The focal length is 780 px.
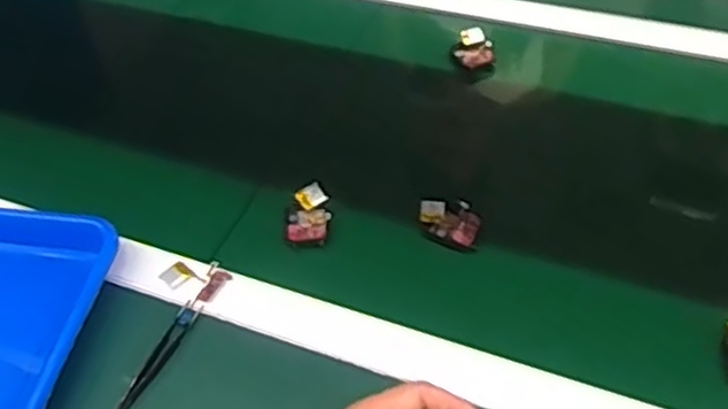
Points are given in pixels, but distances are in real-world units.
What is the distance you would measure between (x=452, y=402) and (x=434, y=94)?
123.0cm

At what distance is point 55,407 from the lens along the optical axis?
53.9 centimetres

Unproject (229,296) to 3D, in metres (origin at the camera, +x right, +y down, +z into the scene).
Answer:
(-0.105, 0.070, 0.603)

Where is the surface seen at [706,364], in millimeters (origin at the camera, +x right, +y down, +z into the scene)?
(238, 110, 555)

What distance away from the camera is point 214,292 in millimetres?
606

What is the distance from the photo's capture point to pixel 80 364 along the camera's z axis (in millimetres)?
561

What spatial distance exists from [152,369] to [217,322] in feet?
0.186

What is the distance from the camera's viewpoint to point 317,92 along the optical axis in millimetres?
1876

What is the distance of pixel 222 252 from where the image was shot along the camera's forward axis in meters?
0.639

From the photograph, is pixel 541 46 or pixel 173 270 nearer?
pixel 173 270

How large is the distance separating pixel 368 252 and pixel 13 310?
277mm

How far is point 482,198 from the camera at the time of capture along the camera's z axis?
1.622 meters

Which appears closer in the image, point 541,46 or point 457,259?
point 457,259

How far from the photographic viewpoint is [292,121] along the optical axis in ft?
6.263

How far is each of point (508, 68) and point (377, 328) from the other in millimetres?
1089

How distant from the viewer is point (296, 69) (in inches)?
74.71

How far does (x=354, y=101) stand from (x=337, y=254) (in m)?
1.230

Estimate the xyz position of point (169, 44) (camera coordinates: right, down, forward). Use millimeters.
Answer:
(-570, -470, 2232)

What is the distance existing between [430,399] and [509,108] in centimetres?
124.2

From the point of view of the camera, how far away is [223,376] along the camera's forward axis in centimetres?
56.2
